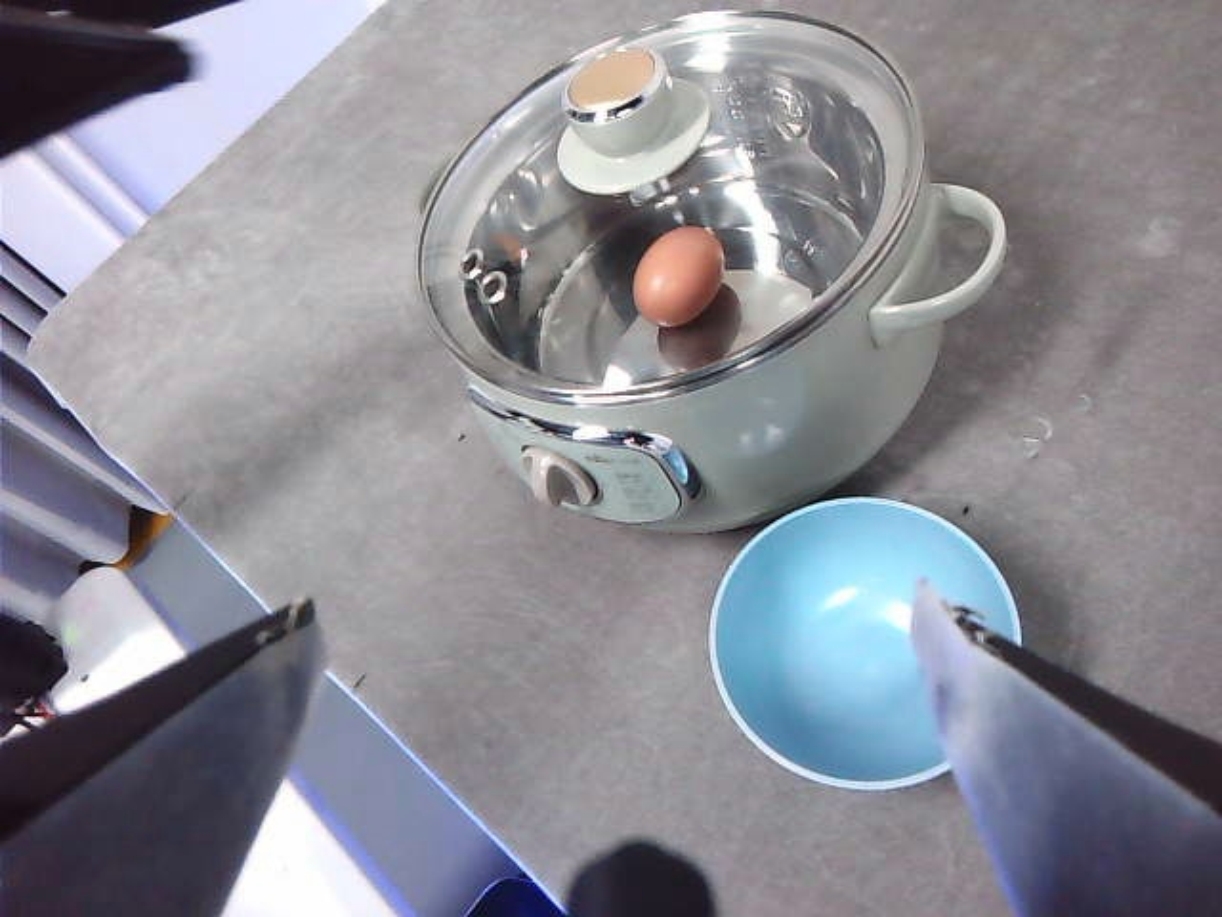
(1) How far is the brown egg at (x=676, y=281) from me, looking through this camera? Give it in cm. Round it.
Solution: ~43cm
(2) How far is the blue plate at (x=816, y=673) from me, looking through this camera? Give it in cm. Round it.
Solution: ~38cm
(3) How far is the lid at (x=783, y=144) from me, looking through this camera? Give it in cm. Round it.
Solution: ~43cm
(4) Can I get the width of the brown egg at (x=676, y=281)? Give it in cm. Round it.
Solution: ~4cm
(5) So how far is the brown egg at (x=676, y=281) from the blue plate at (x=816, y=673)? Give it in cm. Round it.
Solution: ~20cm
